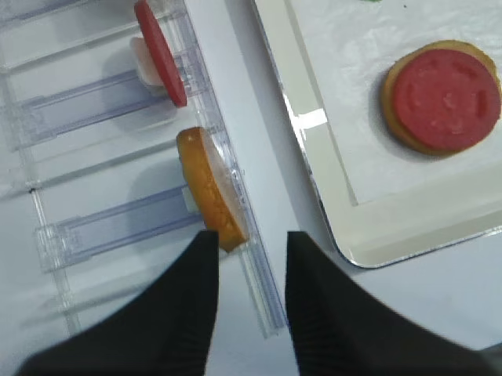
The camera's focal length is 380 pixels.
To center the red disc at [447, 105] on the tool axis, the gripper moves 157 mm to the right and 6 mm up.
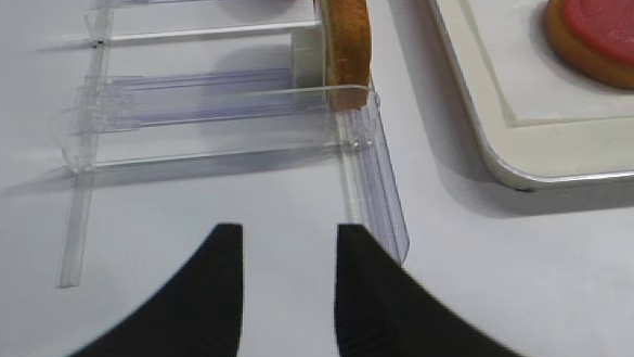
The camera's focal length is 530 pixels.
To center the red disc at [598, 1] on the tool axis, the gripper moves 206 mm to the right and 25 mm up.
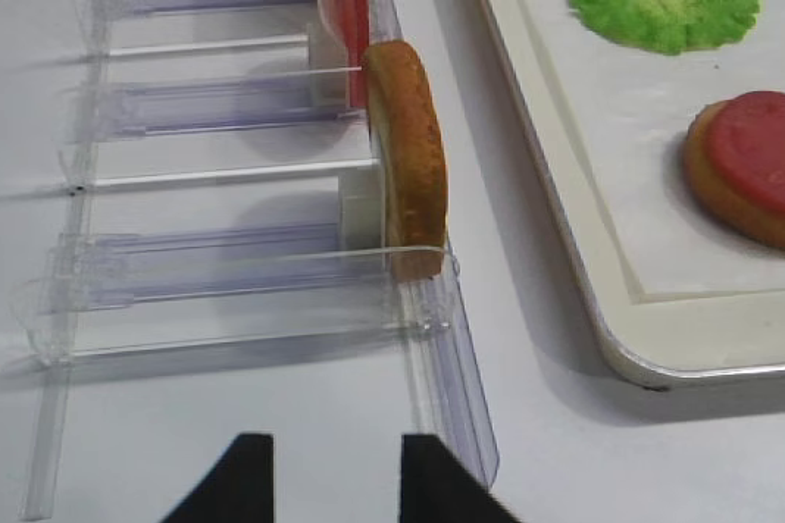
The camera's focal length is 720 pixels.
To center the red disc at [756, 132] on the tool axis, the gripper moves 206 mm to the right and 25 mm up.
